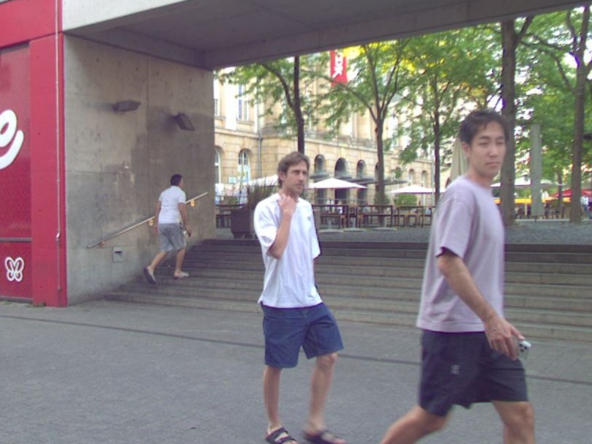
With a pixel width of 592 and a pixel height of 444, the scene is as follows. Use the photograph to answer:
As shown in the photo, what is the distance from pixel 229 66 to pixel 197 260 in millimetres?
3707

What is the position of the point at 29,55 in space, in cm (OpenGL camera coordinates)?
(-431, 262, -1128)

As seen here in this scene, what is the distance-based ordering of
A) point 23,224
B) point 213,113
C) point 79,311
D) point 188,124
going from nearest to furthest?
point 79,311 < point 23,224 < point 188,124 < point 213,113

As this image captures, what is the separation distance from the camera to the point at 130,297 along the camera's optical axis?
11346mm

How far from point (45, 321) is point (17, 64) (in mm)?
4522

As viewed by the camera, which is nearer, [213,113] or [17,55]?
[17,55]

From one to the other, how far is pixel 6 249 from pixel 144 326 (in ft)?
13.6

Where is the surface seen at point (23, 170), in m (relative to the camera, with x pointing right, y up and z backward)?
(-4.48, 0.83, -11.45)

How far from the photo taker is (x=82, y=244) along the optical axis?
11159 mm

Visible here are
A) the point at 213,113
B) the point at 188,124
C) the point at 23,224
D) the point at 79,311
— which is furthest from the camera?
the point at 213,113

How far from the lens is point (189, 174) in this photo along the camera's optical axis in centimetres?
1356

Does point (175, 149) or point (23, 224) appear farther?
point (175, 149)

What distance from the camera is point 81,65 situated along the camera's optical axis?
11172mm

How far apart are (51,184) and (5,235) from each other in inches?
60.3

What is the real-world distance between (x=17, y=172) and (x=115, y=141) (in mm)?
1689

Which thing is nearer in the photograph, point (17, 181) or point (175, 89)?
point (17, 181)

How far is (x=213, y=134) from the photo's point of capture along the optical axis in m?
14.2

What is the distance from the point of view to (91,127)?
37.2ft

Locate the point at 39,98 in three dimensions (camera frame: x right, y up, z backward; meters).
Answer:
(-4.07, 1.91, -11.08)

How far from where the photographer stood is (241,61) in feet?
44.4

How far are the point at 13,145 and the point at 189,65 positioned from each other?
12.3 ft

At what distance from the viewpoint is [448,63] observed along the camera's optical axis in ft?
115

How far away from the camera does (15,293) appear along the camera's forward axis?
1160cm
